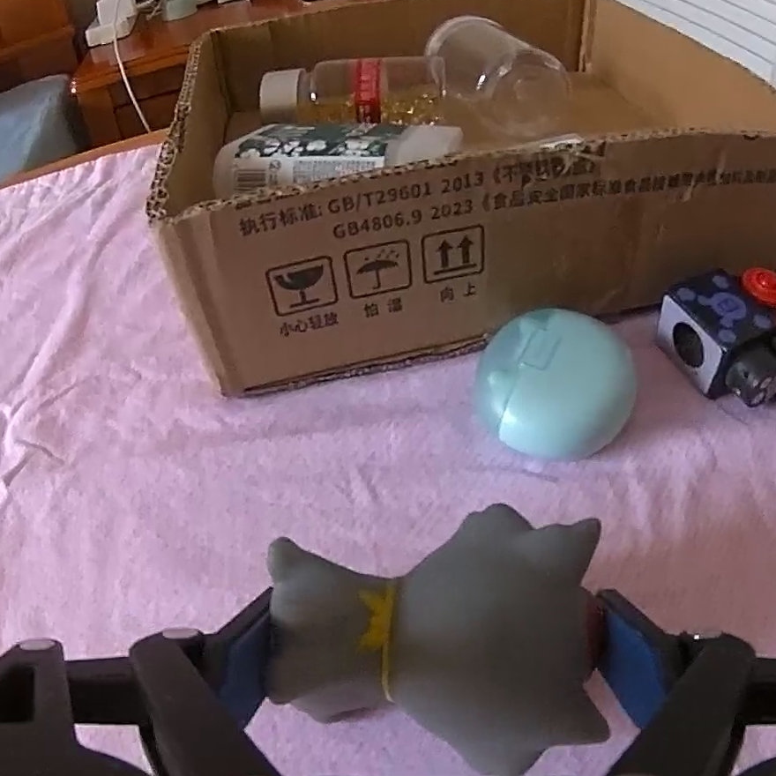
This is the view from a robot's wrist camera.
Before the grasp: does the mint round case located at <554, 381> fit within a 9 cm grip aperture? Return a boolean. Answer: True
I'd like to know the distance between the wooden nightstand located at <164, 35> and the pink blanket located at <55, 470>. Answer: 86.5 cm
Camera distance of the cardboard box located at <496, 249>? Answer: I'd say 20.5 cm.
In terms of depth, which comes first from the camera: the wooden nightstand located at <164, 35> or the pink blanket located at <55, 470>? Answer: The pink blanket, I think.
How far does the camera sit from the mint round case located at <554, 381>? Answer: The mint round case located at <554, 381> sits about 19.8 cm away.
